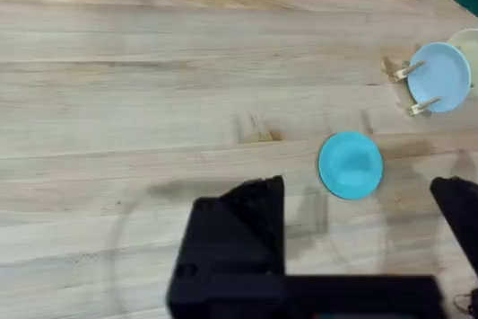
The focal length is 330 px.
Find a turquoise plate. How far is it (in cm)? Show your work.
Position in the image: (349, 164)
Edge pixels: (349, 131), (349, 199)
Span in the image = 199 − 131 = 68 px
Actual span ≈ 6.7 cm
Distance = focal length × actual span / span in the image = 330 × 6.7 / 68 = 32.5 cm
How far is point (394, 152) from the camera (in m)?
0.342
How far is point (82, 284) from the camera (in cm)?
26.6
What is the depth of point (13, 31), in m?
0.285
